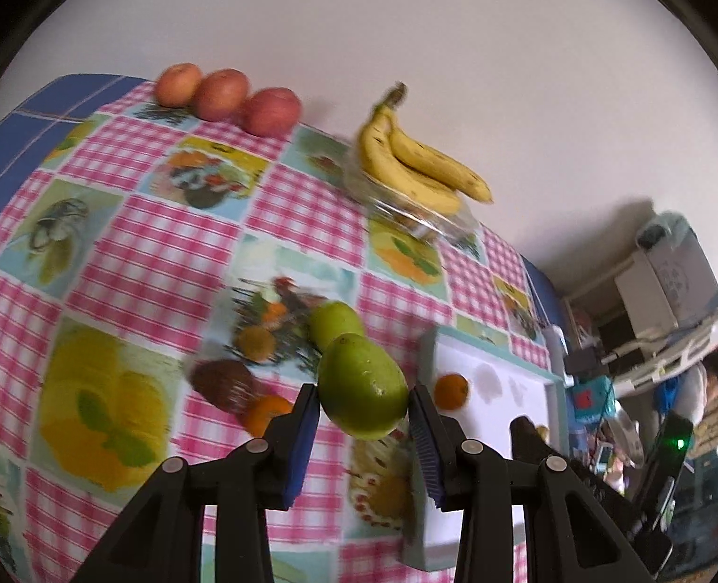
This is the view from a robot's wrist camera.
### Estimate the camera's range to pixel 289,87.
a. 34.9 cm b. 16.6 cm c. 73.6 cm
a

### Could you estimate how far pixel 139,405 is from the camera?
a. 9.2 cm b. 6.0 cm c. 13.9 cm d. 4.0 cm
c

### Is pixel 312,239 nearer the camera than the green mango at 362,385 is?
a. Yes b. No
b

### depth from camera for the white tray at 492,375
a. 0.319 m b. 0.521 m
a

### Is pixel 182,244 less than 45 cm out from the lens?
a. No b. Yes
b

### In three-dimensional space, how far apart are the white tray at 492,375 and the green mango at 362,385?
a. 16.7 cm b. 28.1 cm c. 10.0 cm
b

